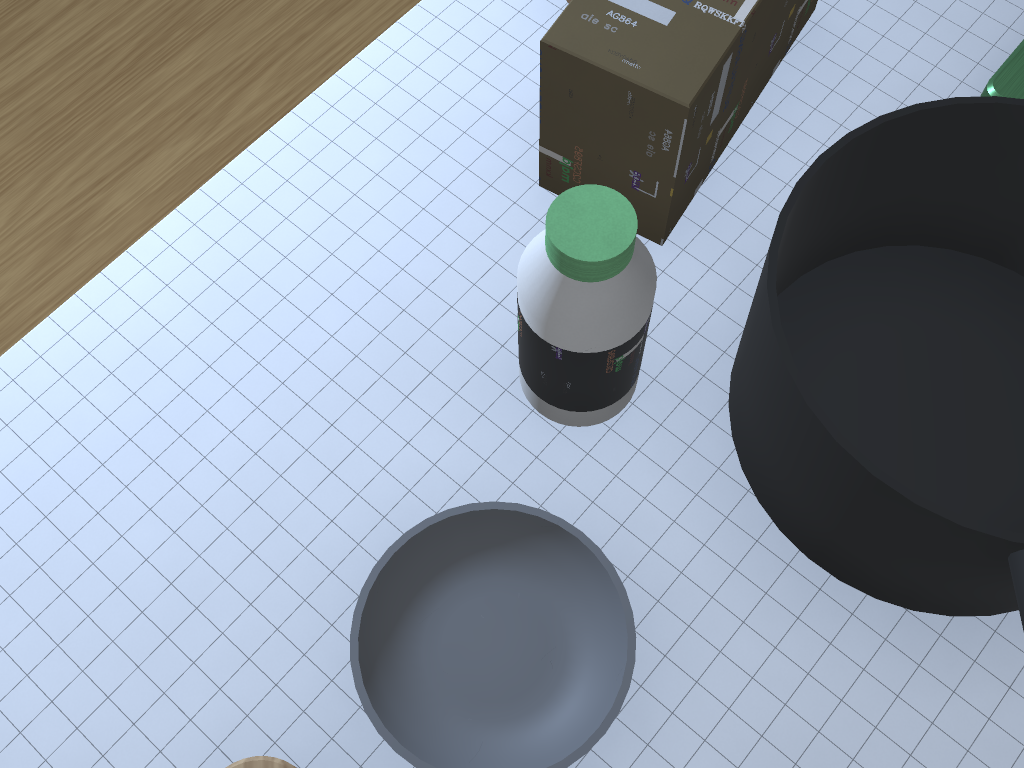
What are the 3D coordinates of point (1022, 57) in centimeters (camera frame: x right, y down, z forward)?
(23.8, -15.2, 51.1)

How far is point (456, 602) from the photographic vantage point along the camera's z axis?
0.413 meters

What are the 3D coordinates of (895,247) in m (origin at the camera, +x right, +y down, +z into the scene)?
(0.167, -0.059, 0.477)

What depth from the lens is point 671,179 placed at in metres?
0.440

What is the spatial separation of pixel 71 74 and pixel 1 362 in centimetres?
126.7

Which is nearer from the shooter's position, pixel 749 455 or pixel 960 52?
pixel 749 455

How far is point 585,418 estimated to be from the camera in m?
0.440

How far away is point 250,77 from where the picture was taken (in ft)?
5.153

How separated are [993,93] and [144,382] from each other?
0.400 meters

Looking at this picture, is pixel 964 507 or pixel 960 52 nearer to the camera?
pixel 964 507

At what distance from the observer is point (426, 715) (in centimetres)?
39.3

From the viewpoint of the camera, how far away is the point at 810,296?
0.467 m

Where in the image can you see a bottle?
(584,307)

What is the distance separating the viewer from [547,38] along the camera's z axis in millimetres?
414

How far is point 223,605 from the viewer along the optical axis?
0.418 metres

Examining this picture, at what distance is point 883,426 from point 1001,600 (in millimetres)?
83

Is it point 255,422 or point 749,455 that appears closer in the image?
point 749,455

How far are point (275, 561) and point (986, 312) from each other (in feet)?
1.019
